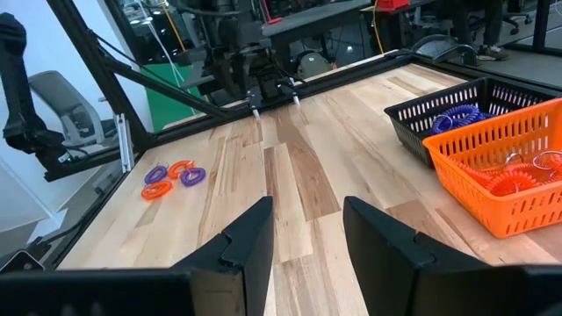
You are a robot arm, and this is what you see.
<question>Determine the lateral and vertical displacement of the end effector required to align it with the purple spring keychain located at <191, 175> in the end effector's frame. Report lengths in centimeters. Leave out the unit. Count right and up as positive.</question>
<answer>(-18.1, -15.3)</answer>
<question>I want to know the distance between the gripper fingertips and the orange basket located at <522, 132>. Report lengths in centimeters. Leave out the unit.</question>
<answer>31.6</answer>
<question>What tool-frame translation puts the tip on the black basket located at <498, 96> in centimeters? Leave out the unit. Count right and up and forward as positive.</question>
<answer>(27.4, 0.1, 29.0)</answer>
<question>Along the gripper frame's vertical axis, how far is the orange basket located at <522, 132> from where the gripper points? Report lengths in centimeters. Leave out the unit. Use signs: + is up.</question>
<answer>-2.4</answer>
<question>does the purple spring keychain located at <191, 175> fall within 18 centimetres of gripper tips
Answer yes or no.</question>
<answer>No.</answer>
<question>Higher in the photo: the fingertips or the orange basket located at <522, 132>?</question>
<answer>The orange basket located at <522, 132>.</answer>
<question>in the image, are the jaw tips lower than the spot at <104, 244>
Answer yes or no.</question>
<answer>No.</answer>
